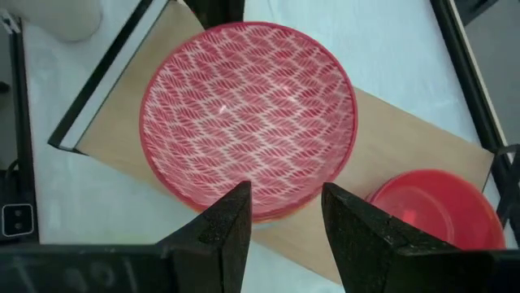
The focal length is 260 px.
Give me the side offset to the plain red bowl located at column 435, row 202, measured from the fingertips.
right 16.2 cm
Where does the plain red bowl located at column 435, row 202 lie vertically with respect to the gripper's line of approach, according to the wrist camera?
down 8.5 cm
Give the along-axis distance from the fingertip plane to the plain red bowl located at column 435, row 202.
12.8 cm
